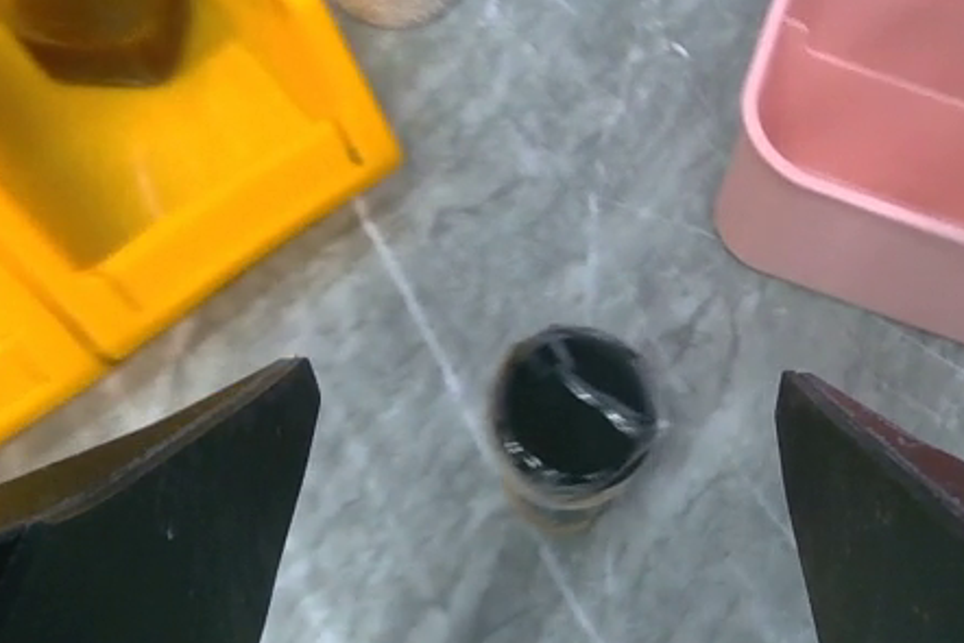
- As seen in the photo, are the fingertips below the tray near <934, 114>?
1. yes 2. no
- 1
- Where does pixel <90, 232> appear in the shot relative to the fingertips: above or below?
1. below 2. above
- 2
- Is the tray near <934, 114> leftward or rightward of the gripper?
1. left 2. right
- 2
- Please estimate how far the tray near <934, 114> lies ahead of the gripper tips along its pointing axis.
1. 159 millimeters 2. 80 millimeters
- 1
